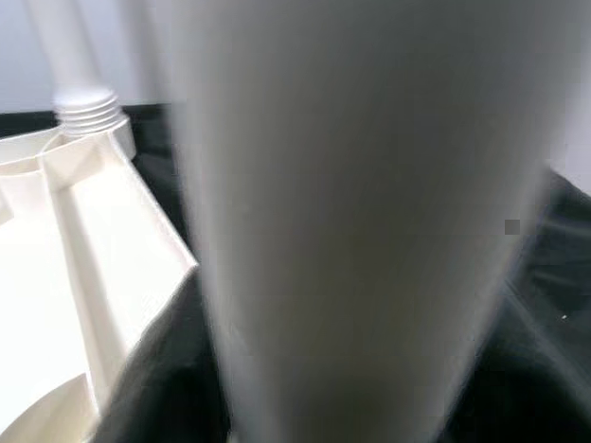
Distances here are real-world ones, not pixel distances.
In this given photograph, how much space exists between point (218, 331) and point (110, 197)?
286mm

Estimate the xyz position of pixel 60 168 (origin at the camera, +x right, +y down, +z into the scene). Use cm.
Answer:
(-19.1, -4.3, 30.6)

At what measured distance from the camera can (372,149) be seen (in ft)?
0.150

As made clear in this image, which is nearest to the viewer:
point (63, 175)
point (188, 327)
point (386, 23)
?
point (386, 23)

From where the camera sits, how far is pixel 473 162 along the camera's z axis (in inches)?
1.87

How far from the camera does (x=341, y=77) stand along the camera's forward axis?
4.2cm

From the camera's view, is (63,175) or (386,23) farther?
(63,175)

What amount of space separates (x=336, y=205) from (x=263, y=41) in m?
0.021

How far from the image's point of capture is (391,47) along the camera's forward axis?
0.134 ft

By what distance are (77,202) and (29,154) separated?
0.051 meters

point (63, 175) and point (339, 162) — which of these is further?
point (63, 175)

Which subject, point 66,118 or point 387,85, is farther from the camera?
point 66,118

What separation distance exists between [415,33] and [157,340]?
0.056 metres

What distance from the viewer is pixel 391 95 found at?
0.141ft

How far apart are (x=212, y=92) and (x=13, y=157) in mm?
316

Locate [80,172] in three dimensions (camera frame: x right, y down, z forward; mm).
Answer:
(-182, -41, 321)

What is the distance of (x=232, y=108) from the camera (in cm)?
4.8

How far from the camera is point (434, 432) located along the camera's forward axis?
0.063 meters

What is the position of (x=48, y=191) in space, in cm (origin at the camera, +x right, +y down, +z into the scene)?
(-18.8, -2.3, 28.7)

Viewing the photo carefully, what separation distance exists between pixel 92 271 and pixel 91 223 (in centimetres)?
5.8

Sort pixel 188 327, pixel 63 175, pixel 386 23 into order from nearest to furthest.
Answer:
pixel 386 23
pixel 188 327
pixel 63 175

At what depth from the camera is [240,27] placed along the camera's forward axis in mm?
44

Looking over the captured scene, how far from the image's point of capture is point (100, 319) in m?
0.203
